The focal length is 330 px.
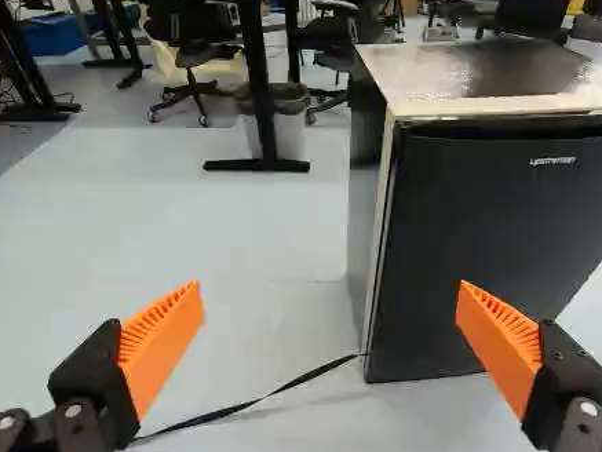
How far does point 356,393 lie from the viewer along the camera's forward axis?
0.904m

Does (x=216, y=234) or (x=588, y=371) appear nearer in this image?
(x=588, y=371)

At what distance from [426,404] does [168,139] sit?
1960mm

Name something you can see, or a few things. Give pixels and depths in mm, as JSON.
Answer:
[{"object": "dark chair", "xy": [189, 51], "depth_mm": 2008}, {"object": "floor", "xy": [234, 327], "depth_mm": 1091}, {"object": "black strap", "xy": [292, 385], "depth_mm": 936}, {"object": "door", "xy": [518, 218], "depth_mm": 518}, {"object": "fridge", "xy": [504, 86], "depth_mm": 501}]

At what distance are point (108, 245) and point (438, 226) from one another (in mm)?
1358

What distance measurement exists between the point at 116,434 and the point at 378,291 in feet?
1.909

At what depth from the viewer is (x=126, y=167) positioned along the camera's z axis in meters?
1.888

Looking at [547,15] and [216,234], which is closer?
[216,234]

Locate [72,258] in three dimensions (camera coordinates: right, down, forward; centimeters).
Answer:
(-90.0, 12.6, 139.2)

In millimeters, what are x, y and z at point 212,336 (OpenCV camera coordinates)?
(-273, 346, 1073)

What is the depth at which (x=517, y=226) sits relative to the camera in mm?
531

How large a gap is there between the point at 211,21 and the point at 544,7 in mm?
3625

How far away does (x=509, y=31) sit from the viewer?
354.2cm

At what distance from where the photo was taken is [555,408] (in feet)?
0.338

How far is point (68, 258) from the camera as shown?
4.573ft

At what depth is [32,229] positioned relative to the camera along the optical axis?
1.544 meters

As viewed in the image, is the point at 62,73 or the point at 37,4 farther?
the point at 62,73

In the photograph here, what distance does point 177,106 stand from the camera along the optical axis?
8.183 ft
